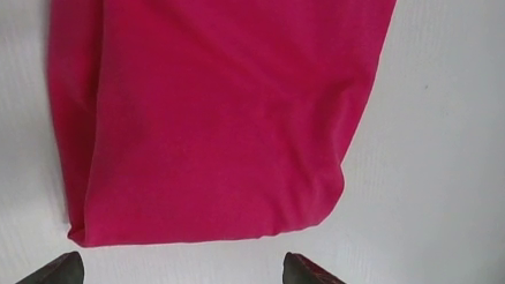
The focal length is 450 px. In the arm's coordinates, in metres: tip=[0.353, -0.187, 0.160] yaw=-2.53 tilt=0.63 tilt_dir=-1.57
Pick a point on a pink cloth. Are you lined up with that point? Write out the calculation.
Pink cloth: pixel (212, 58)
Going straight down, the gripper lands at: (109, 176)
Gap right in the image: about 0.055 m
Gap up in the image: about 0.058 m
Image right, in the arm's axes = (cos(yaw), sin(yaw)) = (cos(-2.53), sin(-2.53)) = (-0.819, -0.574)
Image up, in the arm's axes = (-sin(yaw), cos(yaw)) = (0.574, -0.819)
Move = gap right * image right + gap up * image up = 0.055 * (-0.819, -0.574) + 0.058 * (0.574, -0.819) = (-0.012, -0.079) m
Goal = tip + move = (0.353, -0.187) + (-0.012, -0.079) = (0.341, -0.266) m
Distance to move = sqrt((-0.012)^2 + (-0.079)^2) = 0.080 m
Lined up (within 0.02 m)? 0.080 >= 0.02, so no
